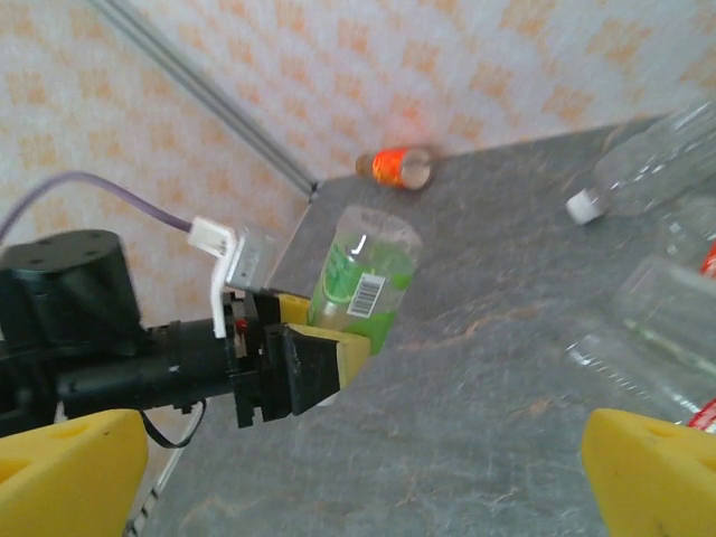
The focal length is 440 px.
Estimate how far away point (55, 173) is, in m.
0.666
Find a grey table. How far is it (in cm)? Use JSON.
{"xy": [470, 382], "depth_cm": 44.7}
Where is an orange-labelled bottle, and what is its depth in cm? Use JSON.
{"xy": [394, 167], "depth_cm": 64.8}
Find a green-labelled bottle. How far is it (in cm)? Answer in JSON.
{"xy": [364, 274], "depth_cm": 30.1}
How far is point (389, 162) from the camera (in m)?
0.660
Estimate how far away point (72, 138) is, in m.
0.678
